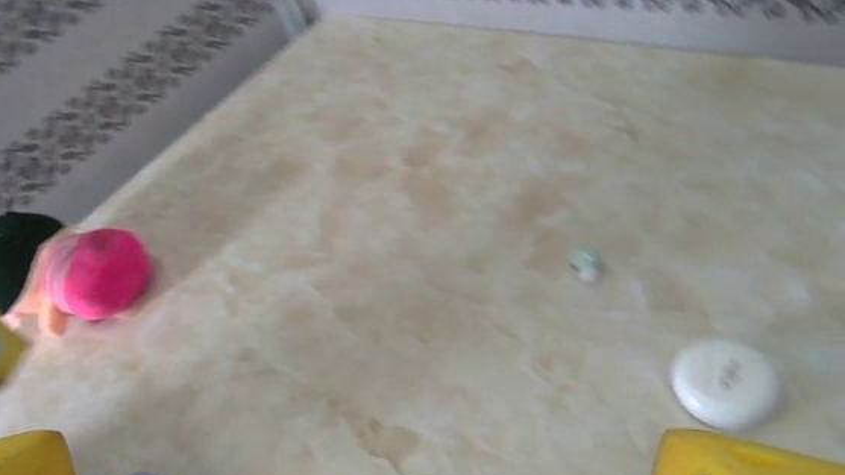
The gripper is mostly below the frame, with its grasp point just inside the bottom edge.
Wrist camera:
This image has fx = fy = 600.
Is the target, the mint earbud, left or right of where the fingers are?

Looks like right.

How distant is the closed white case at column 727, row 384 from the gripper fingertips? No need to be exact.

About 11 in from the closed white case.

The mint earbud: how far in front of the fingers, along the direction the hand points? No need to be exact.

Approx. 11 in.

